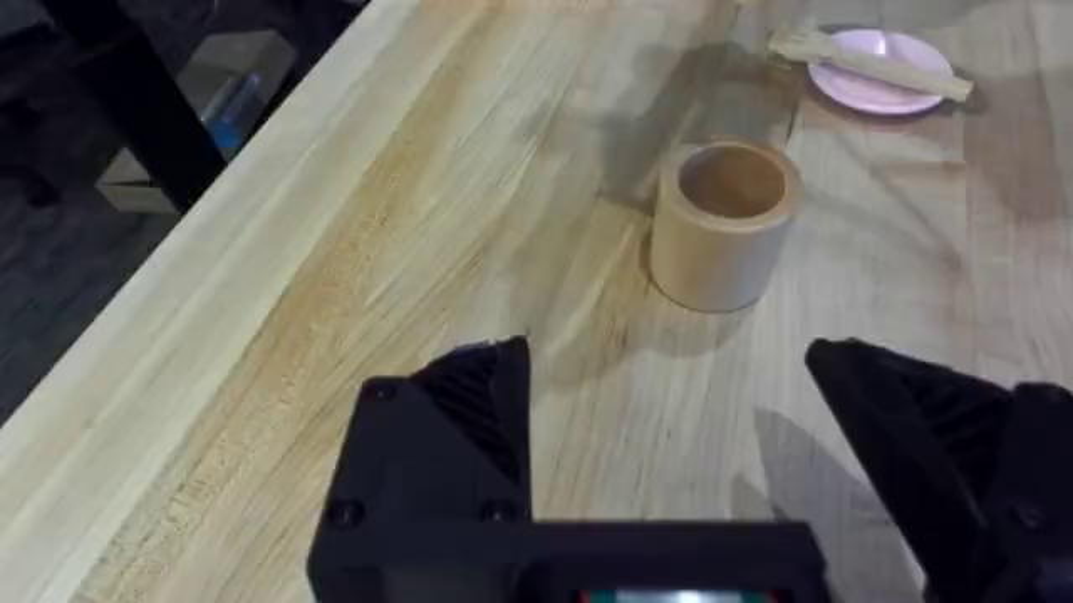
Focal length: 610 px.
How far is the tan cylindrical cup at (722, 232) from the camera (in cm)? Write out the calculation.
Actual span ≈ 7.6 cm
Opposite edges: (711, 310), (736, 141)
Span in pixels = √((736 - 711)² + (310 - 141)²) = 171 px
Distance from the camera = focal length · actual span / span in pixels = 610 · 7.6 / 171 = 27.1 cm
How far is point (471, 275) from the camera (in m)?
0.31
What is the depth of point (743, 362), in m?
0.27
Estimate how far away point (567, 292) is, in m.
0.30
